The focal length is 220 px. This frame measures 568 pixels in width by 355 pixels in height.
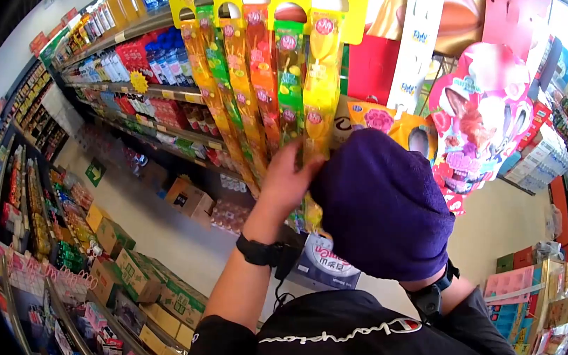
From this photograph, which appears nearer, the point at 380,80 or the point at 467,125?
the point at 467,125

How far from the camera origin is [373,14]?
6.86 inches

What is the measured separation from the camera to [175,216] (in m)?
1.40

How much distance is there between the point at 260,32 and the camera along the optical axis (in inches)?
9.10

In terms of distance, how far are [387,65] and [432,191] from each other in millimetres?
181

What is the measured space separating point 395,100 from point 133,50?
94.0cm

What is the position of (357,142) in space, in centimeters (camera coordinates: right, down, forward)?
(8.0, -3.8, 22.2)

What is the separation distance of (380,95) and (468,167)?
0.17m

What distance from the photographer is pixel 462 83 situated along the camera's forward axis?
6.58 inches

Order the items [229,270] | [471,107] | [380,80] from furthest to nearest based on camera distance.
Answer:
[229,270] > [380,80] > [471,107]

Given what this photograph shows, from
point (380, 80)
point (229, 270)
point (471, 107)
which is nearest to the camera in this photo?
point (471, 107)

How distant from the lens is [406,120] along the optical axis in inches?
10.18

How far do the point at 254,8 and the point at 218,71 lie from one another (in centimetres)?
14.5

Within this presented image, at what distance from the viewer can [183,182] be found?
55.75 inches

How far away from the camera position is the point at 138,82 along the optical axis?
2.489 ft

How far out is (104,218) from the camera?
1.42 metres

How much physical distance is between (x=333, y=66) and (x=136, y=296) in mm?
1555

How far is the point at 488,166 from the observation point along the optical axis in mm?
209

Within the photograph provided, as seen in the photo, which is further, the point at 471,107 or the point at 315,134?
the point at 315,134

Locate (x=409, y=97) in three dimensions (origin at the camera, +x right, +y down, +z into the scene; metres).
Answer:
(0.164, -0.104, 0.232)

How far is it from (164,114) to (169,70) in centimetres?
41.0

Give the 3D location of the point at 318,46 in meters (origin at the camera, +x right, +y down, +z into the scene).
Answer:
(0.038, -0.151, 0.212)

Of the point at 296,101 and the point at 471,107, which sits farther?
the point at 296,101
